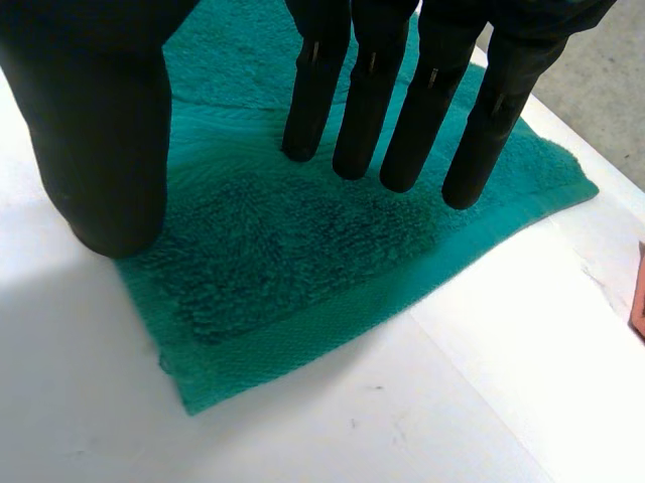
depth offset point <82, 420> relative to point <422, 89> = -56 mm
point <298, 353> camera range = 114 mm
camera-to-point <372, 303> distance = 137 mm
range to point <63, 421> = 83 mm
